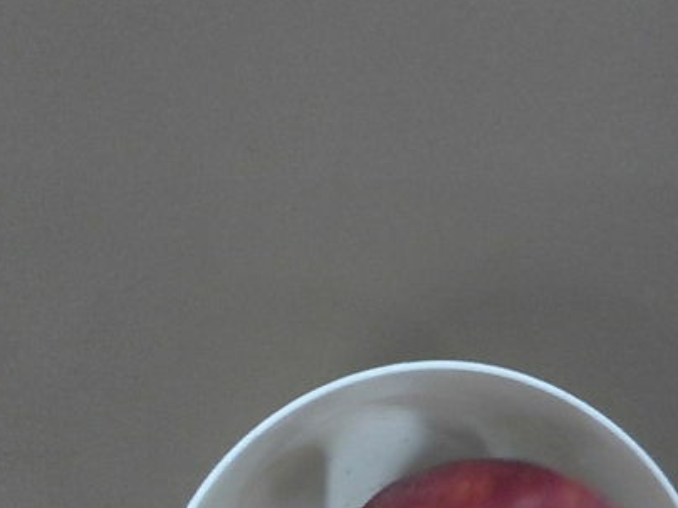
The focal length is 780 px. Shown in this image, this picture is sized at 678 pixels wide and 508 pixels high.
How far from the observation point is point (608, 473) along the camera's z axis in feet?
0.602

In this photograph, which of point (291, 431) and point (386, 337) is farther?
point (386, 337)

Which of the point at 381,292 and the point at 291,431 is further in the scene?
the point at 381,292

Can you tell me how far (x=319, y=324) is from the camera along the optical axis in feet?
0.697

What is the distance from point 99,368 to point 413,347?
0.083 meters

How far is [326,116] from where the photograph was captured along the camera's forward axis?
221mm

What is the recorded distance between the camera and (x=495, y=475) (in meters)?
0.178

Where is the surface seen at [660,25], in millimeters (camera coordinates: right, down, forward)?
(94, -67, 225)

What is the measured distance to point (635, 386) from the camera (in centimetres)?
21.0

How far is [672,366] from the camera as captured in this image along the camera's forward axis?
21.1 centimetres

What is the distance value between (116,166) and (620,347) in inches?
5.79

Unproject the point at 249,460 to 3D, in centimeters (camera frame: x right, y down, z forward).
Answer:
(-2.1, 4.9, 18.5)

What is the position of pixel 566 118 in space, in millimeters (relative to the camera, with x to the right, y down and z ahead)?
(65, -39, 221)

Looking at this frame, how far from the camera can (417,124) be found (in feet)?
0.724

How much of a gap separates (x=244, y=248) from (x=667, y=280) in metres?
0.119

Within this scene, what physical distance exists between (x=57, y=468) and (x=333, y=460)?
72 millimetres

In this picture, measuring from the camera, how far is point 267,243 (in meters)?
0.216

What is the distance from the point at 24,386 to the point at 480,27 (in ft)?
0.521

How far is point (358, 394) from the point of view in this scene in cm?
19.1

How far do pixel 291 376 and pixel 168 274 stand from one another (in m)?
0.043

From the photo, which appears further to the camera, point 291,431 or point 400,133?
point 400,133
